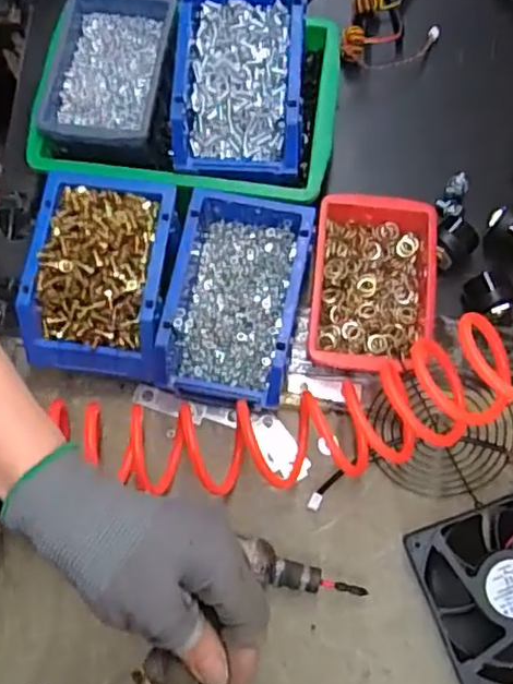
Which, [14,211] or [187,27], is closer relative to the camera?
[187,27]

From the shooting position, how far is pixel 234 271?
0.544 m

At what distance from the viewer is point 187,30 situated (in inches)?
20.70

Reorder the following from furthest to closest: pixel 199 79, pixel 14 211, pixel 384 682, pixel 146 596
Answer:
pixel 14 211, pixel 199 79, pixel 384 682, pixel 146 596

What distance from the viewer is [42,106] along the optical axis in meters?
0.551

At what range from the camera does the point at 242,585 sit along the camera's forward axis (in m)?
0.312

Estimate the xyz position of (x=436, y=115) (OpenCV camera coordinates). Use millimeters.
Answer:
(175, -221, 629)

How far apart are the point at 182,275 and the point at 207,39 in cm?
19.9

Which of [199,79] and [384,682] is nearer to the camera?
[384,682]

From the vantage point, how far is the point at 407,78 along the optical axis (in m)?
0.643

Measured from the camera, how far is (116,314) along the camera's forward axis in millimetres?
518

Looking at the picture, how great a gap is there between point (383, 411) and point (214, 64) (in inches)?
12.59

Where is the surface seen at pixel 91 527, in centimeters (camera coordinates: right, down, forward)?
(-7.6, 8.5, 30.1)

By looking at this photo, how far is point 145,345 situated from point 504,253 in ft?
1.042

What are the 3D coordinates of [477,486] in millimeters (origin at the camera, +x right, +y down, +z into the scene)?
(176, 115, 511)

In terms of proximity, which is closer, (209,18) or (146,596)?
(146,596)

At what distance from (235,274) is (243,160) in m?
0.092

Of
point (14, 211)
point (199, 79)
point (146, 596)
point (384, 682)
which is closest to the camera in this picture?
point (146, 596)

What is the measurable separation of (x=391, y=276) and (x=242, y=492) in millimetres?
219

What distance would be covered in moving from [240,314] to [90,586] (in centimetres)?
28.3

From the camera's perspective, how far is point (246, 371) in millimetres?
528

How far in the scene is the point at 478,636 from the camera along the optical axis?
0.473 metres

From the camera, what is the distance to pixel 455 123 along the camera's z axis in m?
0.623
